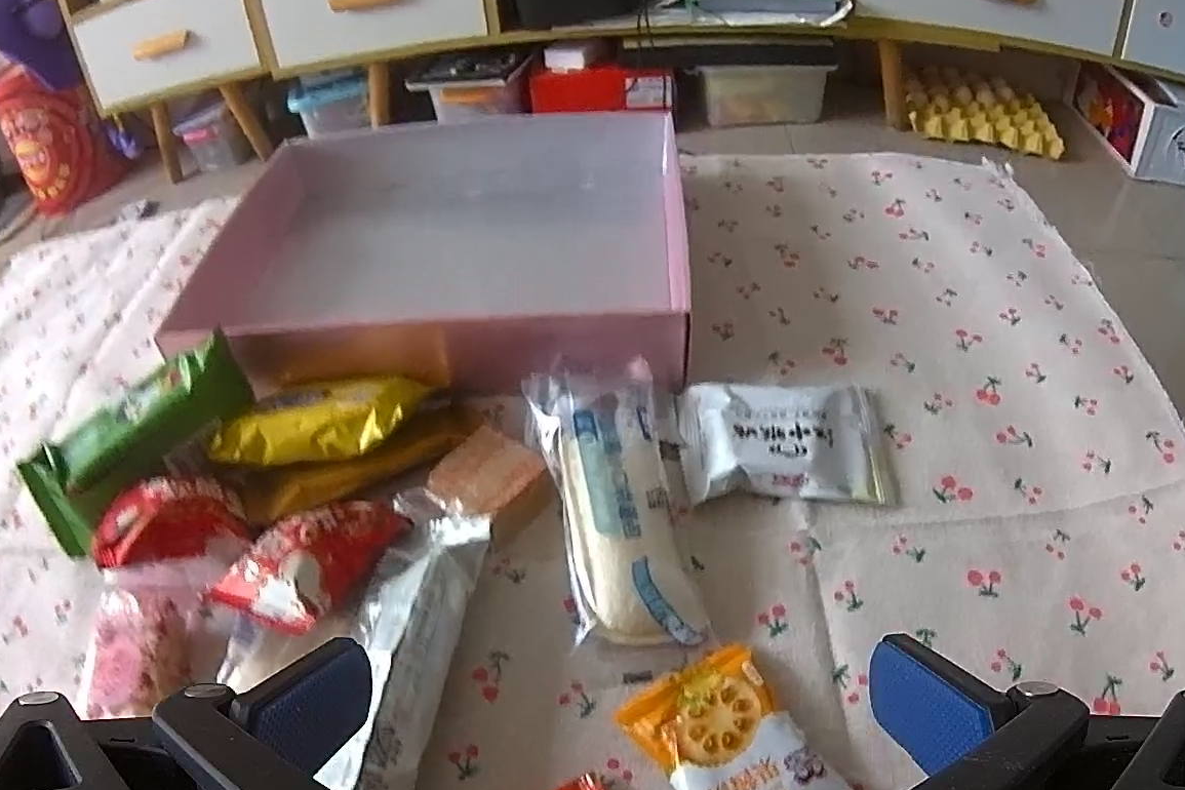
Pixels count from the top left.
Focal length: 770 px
1. Of the long cream bun packet and the cherry-print cloth, which is a longer way from the camera?
The cherry-print cloth.
2. How far off is the pink box from whoever took this picture, in millimeters?
310 millimetres.
3. Estimate how far from the lens the small orange cracker pouch is. I need it in millimeters.
220 millimetres.
4. Length of the white sachet, in millimeters?
86 millimetres.
